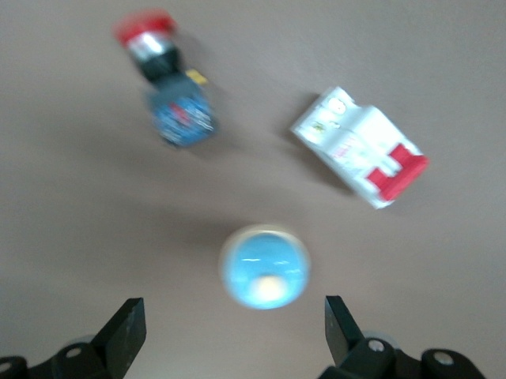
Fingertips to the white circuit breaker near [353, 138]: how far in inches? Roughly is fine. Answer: The distance separating the white circuit breaker near [353, 138] from the fingertips is 4 inches.
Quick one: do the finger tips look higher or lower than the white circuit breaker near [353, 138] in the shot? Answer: In the shot, the finger tips appear lower than the white circuit breaker near [353, 138].
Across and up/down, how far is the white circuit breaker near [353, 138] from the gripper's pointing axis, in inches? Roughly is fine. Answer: The alignment correction needed for the white circuit breaker near [353, 138] in the gripper's own frame is 2 inches to the right and 3 inches up.
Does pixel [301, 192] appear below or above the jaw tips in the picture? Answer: Pixel [301, 192] appears above the jaw tips in the picture.
